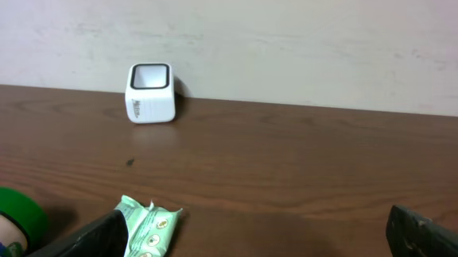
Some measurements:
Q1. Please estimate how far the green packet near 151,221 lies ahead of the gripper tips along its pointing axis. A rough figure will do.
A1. The forward distance from the fingertips along the gripper's pointing direction to the green packet near 151,221 is 13cm.

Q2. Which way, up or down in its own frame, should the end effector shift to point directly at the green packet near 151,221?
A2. In the gripper's frame, pointing straight at the green packet near 151,221 requires the gripper to move down.

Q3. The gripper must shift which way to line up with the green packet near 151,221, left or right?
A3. To grasp the green packet near 151,221, the jaws have to slide left.

